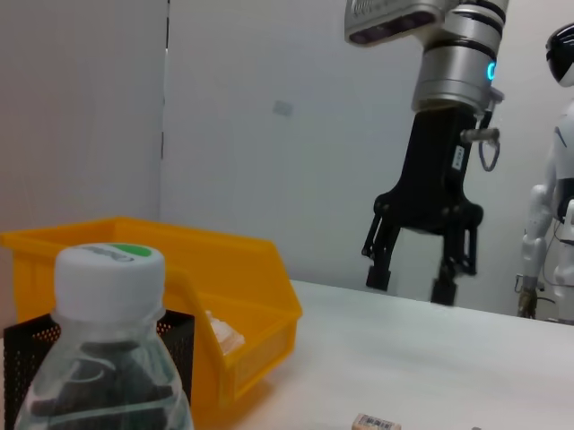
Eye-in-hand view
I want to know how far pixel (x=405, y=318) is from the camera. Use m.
0.690
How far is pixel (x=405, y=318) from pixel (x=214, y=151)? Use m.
0.392
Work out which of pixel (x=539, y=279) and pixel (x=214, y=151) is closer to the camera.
pixel (x=214, y=151)
